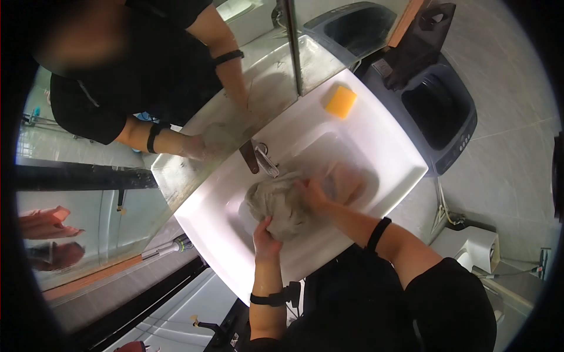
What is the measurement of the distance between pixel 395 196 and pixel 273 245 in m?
0.41

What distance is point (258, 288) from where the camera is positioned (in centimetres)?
37.1

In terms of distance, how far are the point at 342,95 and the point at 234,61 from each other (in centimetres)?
35.2

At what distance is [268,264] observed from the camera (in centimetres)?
39.2

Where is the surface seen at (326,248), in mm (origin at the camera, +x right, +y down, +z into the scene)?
(113, 234, 542)

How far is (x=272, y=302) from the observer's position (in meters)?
0.35

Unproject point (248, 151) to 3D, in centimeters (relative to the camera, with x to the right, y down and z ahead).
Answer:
(-9.5, -5.5, 38.8)

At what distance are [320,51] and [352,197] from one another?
541mm

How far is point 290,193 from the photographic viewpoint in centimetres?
57.1

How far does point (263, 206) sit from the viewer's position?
0.42 meters

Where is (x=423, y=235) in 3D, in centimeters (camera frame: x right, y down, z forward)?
(126.8, 56.9, 131.8)

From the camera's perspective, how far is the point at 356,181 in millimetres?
587

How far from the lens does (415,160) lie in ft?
1.65

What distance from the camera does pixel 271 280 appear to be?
1.242 ft

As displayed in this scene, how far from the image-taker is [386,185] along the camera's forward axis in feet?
1.73
